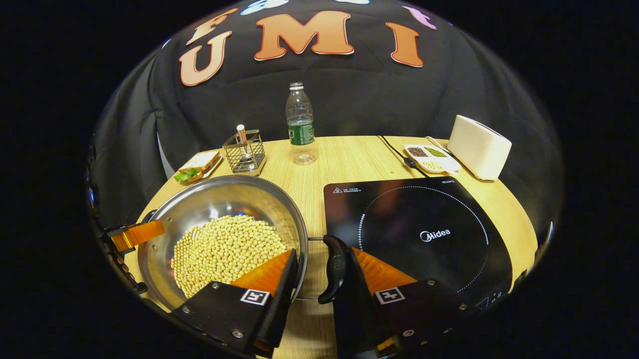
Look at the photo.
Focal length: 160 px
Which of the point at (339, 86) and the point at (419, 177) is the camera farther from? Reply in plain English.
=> That would be the point at (339, 86).
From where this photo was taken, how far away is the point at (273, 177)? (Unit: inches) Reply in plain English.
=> It's roughly 15.0 in from the lens.
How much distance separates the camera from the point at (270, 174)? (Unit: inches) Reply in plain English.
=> It's about 15.6 in away.
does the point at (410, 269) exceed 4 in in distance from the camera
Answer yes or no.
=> Yes.
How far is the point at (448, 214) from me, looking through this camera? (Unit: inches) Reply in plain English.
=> The depth is 7.0 in.
